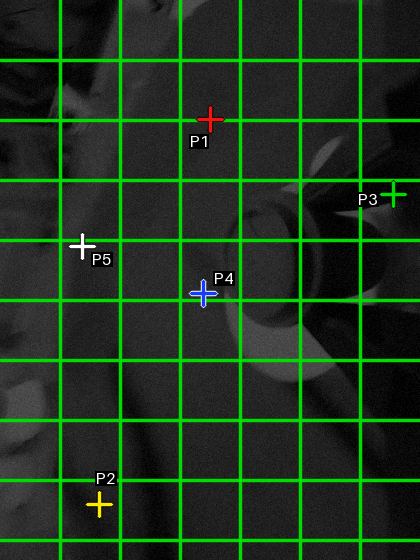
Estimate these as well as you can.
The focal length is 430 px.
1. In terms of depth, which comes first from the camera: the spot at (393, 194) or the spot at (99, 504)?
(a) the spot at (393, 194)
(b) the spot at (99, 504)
a
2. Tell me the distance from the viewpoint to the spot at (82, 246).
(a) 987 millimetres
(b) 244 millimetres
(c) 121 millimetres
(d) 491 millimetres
d
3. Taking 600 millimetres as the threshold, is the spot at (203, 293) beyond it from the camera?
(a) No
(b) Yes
a
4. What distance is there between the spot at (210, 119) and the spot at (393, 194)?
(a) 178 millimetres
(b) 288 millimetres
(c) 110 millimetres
b
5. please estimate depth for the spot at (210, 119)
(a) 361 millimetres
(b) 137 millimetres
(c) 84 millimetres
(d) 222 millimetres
a
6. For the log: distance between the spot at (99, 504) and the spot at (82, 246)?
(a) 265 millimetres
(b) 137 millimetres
a
